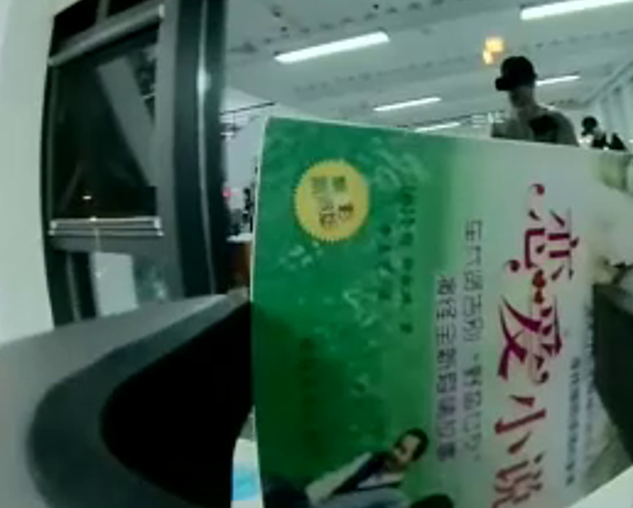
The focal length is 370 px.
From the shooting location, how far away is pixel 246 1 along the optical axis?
2.72 m

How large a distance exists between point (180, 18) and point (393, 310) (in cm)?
137.8

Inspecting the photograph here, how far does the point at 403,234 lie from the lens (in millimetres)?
97

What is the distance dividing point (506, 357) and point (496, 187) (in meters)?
0.05

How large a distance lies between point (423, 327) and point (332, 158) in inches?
1.95

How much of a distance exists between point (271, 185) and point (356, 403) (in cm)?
5.8

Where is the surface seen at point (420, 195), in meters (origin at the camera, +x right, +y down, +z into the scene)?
(0.027, -0.015, 0.096)

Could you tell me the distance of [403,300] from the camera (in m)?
0.10

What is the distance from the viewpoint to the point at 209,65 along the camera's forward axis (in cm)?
126.8

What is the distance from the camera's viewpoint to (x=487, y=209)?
96mm

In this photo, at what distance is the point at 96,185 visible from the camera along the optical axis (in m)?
1.51

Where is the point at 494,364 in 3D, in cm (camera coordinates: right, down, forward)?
(4.6, 3.3, 9.8)

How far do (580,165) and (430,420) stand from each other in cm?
8.7

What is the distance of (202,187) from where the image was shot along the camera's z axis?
1291mm

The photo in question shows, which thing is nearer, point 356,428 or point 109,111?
point 356,428

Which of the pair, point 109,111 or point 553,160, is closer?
point 553,160

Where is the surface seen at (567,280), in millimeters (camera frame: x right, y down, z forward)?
(72, 13, 96)

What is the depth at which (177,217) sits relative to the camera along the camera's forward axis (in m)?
1.21

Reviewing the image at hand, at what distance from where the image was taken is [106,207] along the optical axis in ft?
4.91

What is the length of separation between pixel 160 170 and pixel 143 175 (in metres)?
0.19
